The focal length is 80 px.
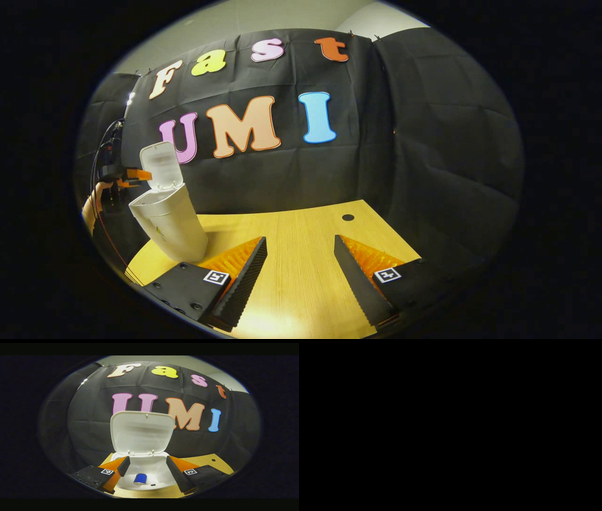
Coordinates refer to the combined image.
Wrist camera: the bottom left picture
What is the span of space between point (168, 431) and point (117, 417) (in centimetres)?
18.0

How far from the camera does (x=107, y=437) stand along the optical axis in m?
0.526

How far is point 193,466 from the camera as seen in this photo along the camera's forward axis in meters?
0.081

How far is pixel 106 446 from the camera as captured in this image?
1.763 ft

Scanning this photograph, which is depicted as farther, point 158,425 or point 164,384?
point 164,384

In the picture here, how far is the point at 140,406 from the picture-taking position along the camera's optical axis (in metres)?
0.497

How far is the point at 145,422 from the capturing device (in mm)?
228

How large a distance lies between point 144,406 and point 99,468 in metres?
0.490

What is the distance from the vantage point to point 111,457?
21.8 centimetres

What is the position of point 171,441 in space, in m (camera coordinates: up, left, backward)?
(-0.131, -0.186, -0.577)

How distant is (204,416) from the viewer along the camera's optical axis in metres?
0.512

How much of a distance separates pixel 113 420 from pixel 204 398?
2.326 ft

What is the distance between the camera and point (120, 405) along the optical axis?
0.488 m

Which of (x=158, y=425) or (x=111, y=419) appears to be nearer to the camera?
(x=111, y=419)

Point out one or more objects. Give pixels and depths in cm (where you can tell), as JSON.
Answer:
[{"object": "upright lid", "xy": [142, 432], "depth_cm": 24.1}, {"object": "bin", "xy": [144, 480]}]

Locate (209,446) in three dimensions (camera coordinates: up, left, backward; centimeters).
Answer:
(-23.3, -66.3, -57.9)

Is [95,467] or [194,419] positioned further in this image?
[194,419]

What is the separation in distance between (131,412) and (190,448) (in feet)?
2.146
